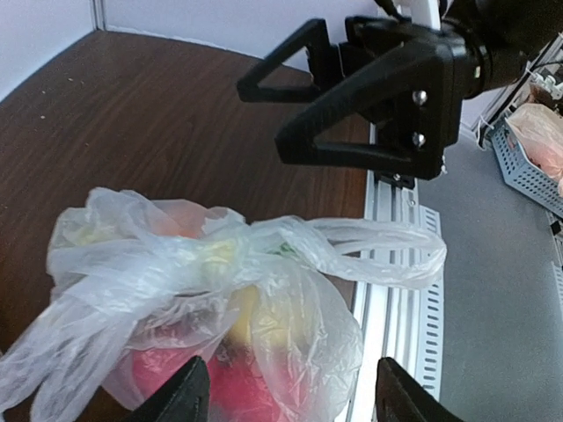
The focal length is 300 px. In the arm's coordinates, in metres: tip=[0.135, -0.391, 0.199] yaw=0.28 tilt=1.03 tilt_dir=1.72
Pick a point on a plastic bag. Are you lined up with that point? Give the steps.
Plastic bag: at (149, 296)
Going straight down, the gripper lands at: (261, 382)
Gap right in the picture ≈ -0.061 m
Gap up in the picture ≈ 0.032 m
Picture right, in the arm's axes = (cos(yaw), sin(yaw)) = (cos(0.28), sin(0.28)) = (0.961, 0.276)
Picture up, in the arm's axes = (-sin(yaw), cos(yaw)) = (-0.276, 0.961)
Move = gap right * picture right + gap up * picture up = -0.061 * (0.961, 0.276) + 0.032 * (-0.276, 0.961) = (-0.067, 0.014) m
Goal = tip + move = (0.135, -0.391) + (-0.067, 0.014) = (0.068, -0.377) m
Distance to move = sqrt((-0.067)^2 + 0.014^2) = 0.068 m
Lined up (within 0.02 m)? 0.068 >= 0.02, so no
